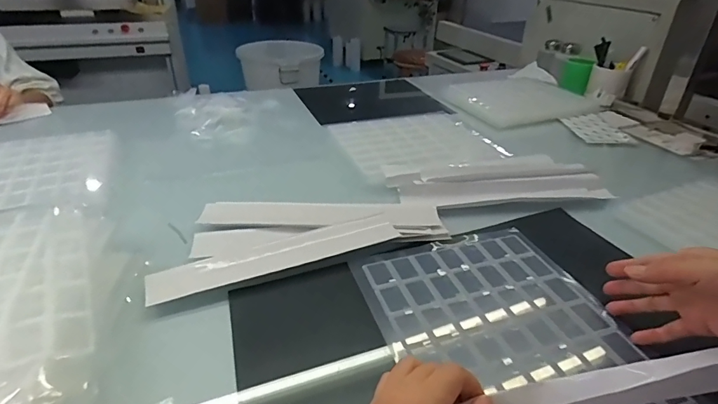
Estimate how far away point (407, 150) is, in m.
0.79
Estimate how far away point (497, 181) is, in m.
0.67
